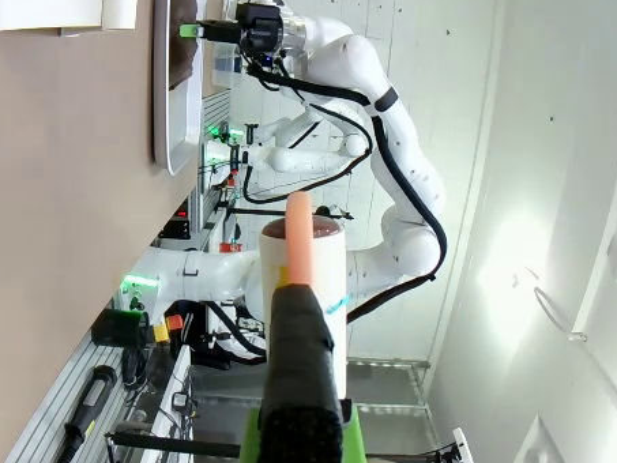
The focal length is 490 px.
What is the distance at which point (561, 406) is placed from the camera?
2.25 meters

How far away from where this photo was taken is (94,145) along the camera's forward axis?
51.8cm

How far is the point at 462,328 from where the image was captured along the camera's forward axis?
3870 mm

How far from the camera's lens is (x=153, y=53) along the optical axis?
70.1 centimetres

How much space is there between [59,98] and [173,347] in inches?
41.39

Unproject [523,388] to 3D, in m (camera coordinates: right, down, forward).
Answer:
(1.328, 0.922, 2.706)

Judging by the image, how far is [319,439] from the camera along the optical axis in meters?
0.11

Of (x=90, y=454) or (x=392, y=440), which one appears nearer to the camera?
(x=90, y=454)

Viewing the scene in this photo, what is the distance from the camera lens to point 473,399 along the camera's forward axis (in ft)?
11.14

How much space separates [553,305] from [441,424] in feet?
5.96

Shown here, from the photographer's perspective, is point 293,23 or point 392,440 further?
point 392,440

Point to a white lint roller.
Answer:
(323, 260)

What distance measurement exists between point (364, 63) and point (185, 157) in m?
0.38

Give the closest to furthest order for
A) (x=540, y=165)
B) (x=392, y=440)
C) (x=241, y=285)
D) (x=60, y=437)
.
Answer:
(x=60, y=437) → (x=241, y=285) → (x=540, y=165) → (x=392, y=440)

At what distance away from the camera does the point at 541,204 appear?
9.340ft

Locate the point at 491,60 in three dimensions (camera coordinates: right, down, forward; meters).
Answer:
(1.470, -1.376, 3.624)

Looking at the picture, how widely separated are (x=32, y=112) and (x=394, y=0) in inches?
145.38

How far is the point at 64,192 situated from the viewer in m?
0.45
